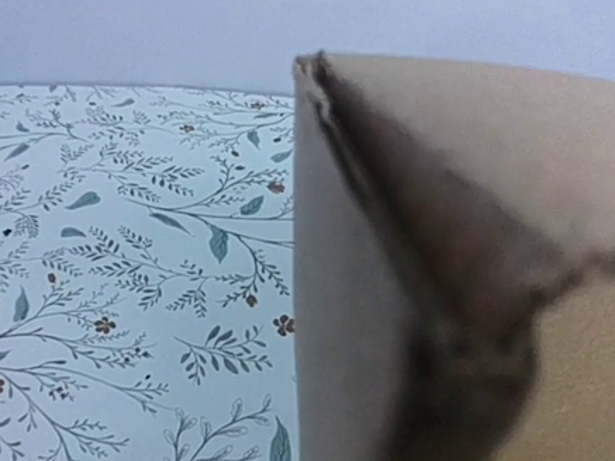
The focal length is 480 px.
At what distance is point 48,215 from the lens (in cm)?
37.2

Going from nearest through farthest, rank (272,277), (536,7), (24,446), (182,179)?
(24,446)
(272,277)
(182,179)
(536,7)

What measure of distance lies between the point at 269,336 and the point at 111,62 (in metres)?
0.392

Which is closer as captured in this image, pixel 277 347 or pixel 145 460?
pixel 145 460

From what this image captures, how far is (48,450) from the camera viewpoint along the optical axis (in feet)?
0.784

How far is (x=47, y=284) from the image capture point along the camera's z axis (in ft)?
1.060

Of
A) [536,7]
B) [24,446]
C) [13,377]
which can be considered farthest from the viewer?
[536,7]

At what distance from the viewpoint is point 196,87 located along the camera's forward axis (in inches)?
21.71

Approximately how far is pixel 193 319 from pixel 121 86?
0.346 metres

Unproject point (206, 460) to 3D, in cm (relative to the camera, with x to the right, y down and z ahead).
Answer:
(-6.1, 13.5, 25.7)

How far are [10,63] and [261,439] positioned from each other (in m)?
0.528

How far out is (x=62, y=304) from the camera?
0.315m

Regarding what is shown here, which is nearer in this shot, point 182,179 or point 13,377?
point 13,377

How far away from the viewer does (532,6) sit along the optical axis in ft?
1.596

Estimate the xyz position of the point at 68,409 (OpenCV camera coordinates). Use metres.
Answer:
(-0.151, 0.110, 0.260)

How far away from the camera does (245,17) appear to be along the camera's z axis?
495mm

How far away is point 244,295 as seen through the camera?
349 millimetres

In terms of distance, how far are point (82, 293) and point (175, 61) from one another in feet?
1.033

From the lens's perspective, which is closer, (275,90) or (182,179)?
(182,179)

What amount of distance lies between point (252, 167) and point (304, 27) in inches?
7.19

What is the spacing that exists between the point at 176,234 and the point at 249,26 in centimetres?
26.5

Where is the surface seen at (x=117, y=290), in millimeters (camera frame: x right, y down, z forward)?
(-140, 43, 332)

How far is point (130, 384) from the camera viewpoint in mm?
282
